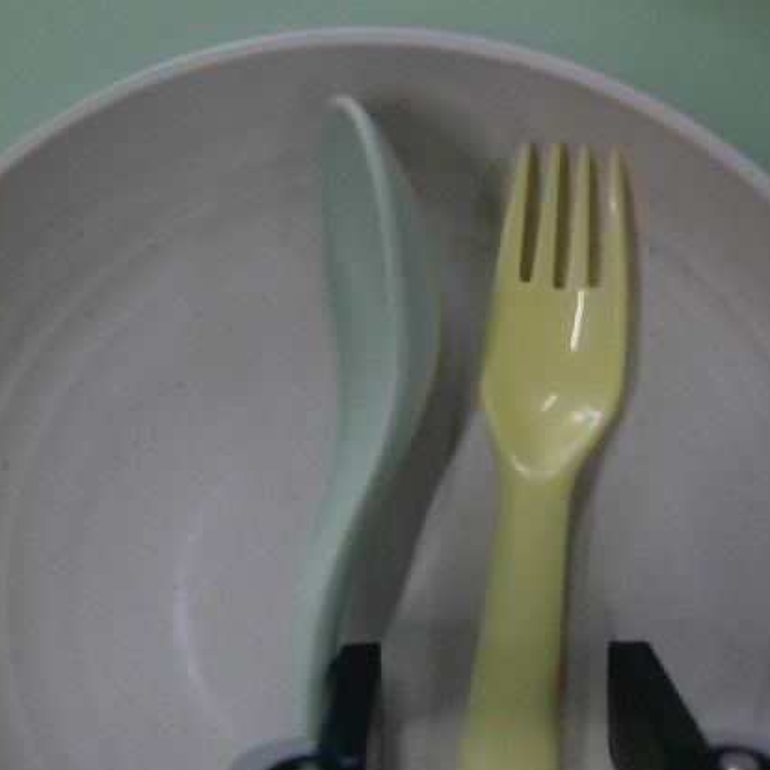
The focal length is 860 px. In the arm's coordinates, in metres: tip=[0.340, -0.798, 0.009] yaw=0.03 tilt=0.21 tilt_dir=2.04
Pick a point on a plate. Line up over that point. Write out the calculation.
Plate: at (84, 408)
Where the gripper would land: (494, 695)
Error right in the picture ≈ -0.076 m
Error up in the picture ≈ 0.055 m
Picture right, in the arm's axes = (cos(yaw), sin(yaw)) = (cos(0.03), sin(0.03)) = (1.000, 0.030)
Picture up, in the arm's axes = (-sin(yaw), cos(yaw)) = (-0.030, 1.000)
Move = error right * picture right + error up * picture up = -0.076 * (1.000, 0.030) + 0.055 * (-0.030, 1.000) = (-0.078, 0.053) m
New position = tip + move = (0.340, -0.798) + (-0.078, 0.053) = (0.262, -0.745) m
Distance to move = sqrt((-0.078)^2 + 0.053^2) = 0.094 m
Already lined up (within 0.02 m)? 0.094 >= 0.02, so no
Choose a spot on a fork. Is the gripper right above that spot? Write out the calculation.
Fork: at (551, 380)
Where the gripper would land: (494, 695)
Error right in the picture ≈ 0.013 m
Error up in the picture ≈ 0.058 m
Picture right, in the arm's axes = (cos(yaw), sin(yaw)) = (cos(0.03), sin(0.03)) = (1.000, 0.030)
Picture up, in the arm's axes = (-sin(yaw), cos(yaw)) = (-0.030, 1.000)
Move = error right * picture right + error up * picture up = 0.013 * (1.000, 0.030) + 0.058 * (-0.030, 1.000) = (0.011, 0.058) m
New position = tip + move = (0.340, -0.798) + (0.011, 0.058) = (0.351, -0.740) m
Distance to move = sqrt(0.011^2 + 0.058^2) = 0.059 m
Lined up (within 0.02 m)? 0.059 >= 0.02, so no
